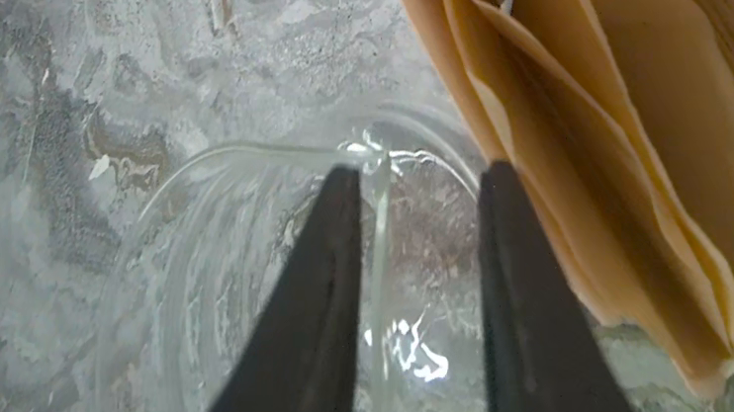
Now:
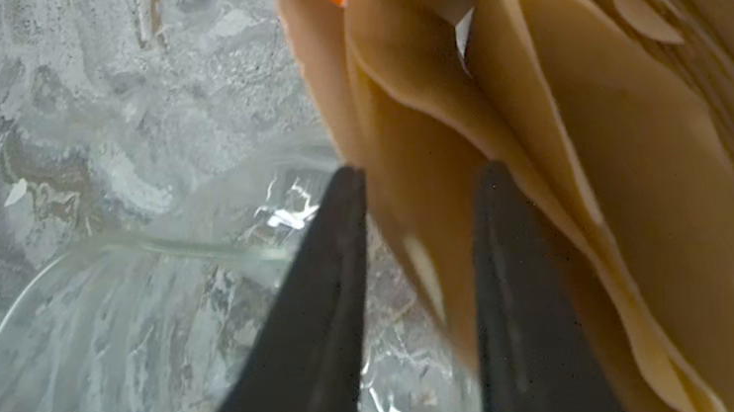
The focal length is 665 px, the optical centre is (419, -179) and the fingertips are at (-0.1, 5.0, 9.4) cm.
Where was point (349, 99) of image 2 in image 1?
[441, 18]
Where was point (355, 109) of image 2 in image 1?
[447, 25]
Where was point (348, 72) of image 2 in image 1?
out of view
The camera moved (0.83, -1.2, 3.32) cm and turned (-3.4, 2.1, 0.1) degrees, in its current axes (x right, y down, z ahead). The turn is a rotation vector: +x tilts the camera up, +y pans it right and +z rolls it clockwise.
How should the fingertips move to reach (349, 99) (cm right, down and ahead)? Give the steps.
Same point in image 1: (441, 18)
Lens distortion: small
With the camera's turn undone = (441, 18) rotated by (3.4, -2.1, -0.1) degrees = (417, -24)
Shift in y = -24 - 99 = -123 px
Pixels from centre = -24 - (-179) = 155 px
Depth = (focal length * move down - pixels from centre * move ahead) / shift = (665 * (-1.2) - 155 * 3.32) / (-123) = (-798 - 514.6) / (-123) = -1312.6 / (-123) = 10.7 cm
Right of the camera ~ -1.1 cm
Down from the camera ~ 4.2 cm
Offset = (right, down, depth) - fingertips = (-1.1, 4.2, 10.7) - (-0.1, 5.0, 9.4) = (-1.0, -0.8, 1.3) cm
Between the fingers? no
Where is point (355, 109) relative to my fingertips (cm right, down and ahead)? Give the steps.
Same point in image 1: (447, 25)
Lens distortion: small
With the camera's turn undone = (447, 25) rotated by (3.4, -2.1, -0.1) degrees = (423, -18)
Shift in y = -18 - 109 = -127 px
Pixels from centre = -18 - (-179) = 161 px
Depth = (focal length * move down - pixels from centre * move ahead) / shift = (665 * (-1.2) - 161 * 3.32) / (-127) = (-798 - 534.52) / (-127) = -1332.52 / (-127) = 10.5 cm
Right of the camera ~ -1.0 cm
Down from the camera ~ 4.3 cm
Offset = (right, down, depth) - fingertips = (-1.0, 4.3, 10.5) - (-0.1, 5.0, 9.4) = (-0.9, -0.7, 1.1) cm
Between the fingers? maybe
